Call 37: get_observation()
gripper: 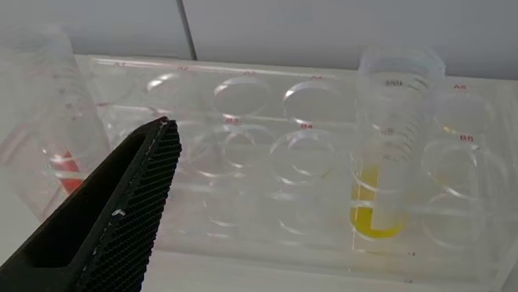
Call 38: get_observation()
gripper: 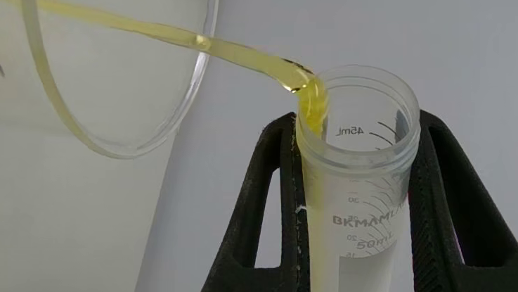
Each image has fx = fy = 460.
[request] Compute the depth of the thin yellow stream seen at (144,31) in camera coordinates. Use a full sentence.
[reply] Along the camera's viewing axis, the thin yellow stream seen at (144,31) is 316 millimetres out.
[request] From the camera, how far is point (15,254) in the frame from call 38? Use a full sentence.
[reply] The image puts point (15,254) in the frame from call 38 at a depth of 235 millimetres.
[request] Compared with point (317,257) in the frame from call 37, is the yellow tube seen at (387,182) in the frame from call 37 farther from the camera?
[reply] No.
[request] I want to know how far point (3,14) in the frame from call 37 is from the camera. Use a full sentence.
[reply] Point (3,14) in the frame from call 37 sits 405 millimetres from the camera.
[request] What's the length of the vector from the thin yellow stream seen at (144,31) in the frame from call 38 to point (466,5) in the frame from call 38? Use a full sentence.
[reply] Between the thin yellow stream seen at (144,31) in the frame from call 38 and point (466,5) in the frame from call 38, the distance is 265 millimetres.
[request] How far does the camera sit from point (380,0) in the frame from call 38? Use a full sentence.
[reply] The estimated depth of point (380,0) in the frame from call 38 from the camera is 393 millimetres.
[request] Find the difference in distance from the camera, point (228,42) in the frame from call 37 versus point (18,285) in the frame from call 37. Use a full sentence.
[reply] Depth-wise, point (228,42) in the frame from call 37 exceeds point (18,285) in the frame from call 37 by 300 millimetres.
